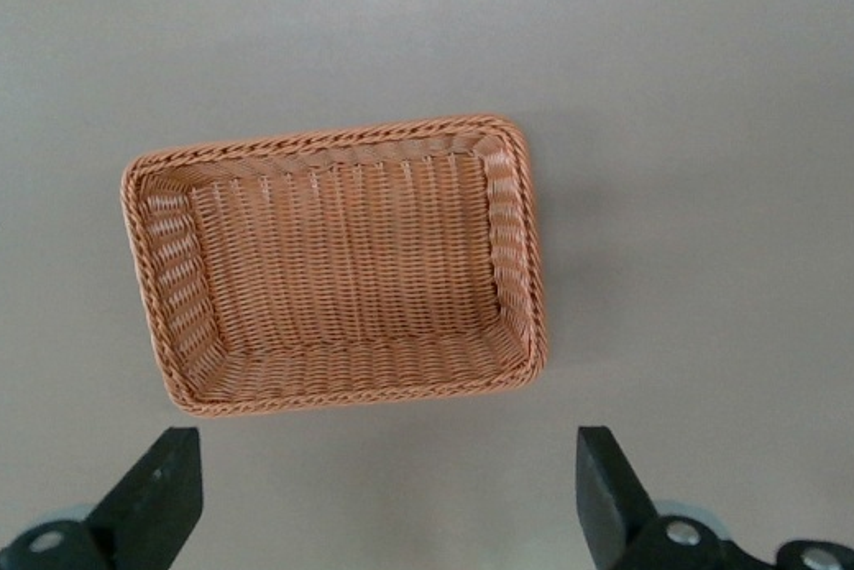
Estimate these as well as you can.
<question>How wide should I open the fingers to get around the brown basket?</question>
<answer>The real width of the brown basket is roughly 9.4 inches.</answer>
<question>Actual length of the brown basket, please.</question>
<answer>From one end to the other, the brown basket is roughly 13.4 inches.</answer>
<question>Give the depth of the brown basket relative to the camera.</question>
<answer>The brown basket lies at roughly 23.5 inches from the camera.</answer>
